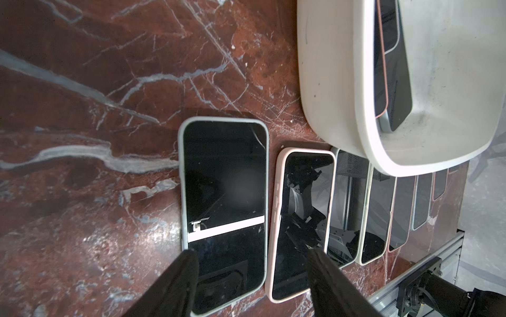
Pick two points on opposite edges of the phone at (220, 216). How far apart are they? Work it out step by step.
Real size ≈ 7.5 cm
Edge pixels: (181, 216), (266, 216)
Size in the image = 266 − 181 = 85 px
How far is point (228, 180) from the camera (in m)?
0.15
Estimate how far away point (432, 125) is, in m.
0.30
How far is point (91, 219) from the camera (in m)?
0.11
